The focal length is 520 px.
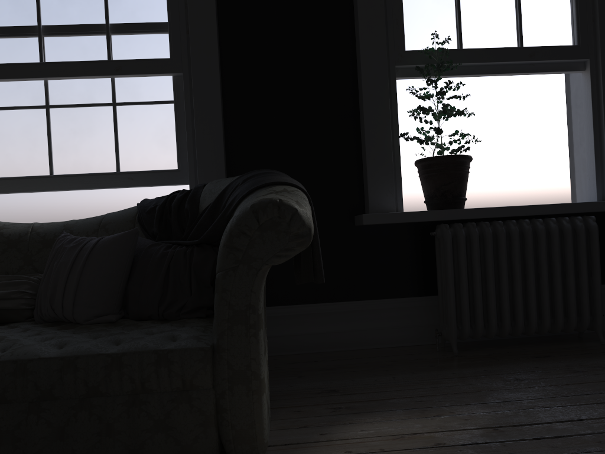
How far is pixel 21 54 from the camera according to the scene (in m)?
3.37

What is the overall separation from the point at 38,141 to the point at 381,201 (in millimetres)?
2288

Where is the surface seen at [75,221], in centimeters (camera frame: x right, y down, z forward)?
(-128, -9, 295)

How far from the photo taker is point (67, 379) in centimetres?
185

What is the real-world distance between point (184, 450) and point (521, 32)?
337cm

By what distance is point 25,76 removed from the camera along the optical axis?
334 cm

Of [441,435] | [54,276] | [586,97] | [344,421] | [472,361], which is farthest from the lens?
[586,97]

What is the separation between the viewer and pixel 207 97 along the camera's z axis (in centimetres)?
340

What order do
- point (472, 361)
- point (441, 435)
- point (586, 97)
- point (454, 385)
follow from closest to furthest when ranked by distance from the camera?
point (441, 435), point (454, 385), point (472, 361), point (586, 97)

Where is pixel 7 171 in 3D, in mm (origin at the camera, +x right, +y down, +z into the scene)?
(-1923, -428, 3413)

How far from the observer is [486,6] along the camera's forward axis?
11.8 feet

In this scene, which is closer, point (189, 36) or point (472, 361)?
point (472, 361)

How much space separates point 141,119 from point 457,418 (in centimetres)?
264

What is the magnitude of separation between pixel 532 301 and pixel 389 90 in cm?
166

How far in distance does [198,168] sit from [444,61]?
1.69 metres

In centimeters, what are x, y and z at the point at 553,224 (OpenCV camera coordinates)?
(160, -8, 333)

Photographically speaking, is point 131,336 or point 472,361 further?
point 472,361

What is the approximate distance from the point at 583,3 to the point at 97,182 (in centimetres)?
351

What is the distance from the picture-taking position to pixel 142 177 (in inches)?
136

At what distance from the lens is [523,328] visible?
3.39 metres

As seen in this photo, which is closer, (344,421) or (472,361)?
(344,421)

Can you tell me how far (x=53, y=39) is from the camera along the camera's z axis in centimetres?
338

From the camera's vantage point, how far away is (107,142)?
346 centimetres
